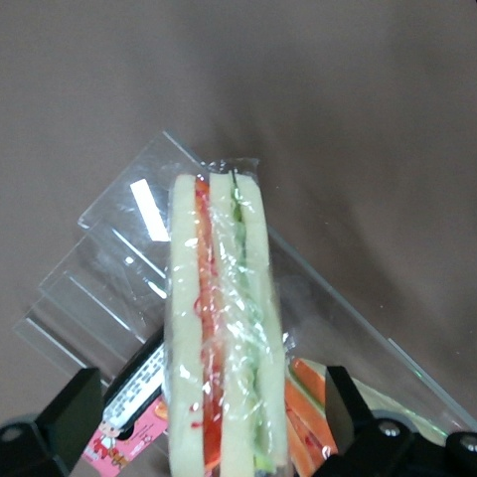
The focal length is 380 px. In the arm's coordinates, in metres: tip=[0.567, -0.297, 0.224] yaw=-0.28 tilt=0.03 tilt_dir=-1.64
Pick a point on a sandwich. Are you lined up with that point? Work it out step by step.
Sandwich: at (222, 339)
Going straight down, the gripper lands at: (217, 363)
Error right in the picture ≈ 0.002 m
Error up in the picture ≈ 0.008 m
Picture right, in the arm's axes = (cos(yaw), sin(yaw)) = (cos(-0.28), sin(-0.28)) = (0.961, -0.276)
Picture up, in the arm's axes = (-sin(yaw), cos(yaw)) = (0.276, 0.961)
Move = error right × picture right + error up × picture up = 0.002 × (0.961, -0.276) + 0.008 × (0.276, 0.961) = (0.004, 0.007) m
New position = tip + move = (0.567, -0.297) + (0.004, 0.007) = (0.571, -0.290) m
Length of the move = √(0.004² + 0.007²) = 0.008 m
Lined up (within 0.02 m)? 0.008 < 0.02, so yes
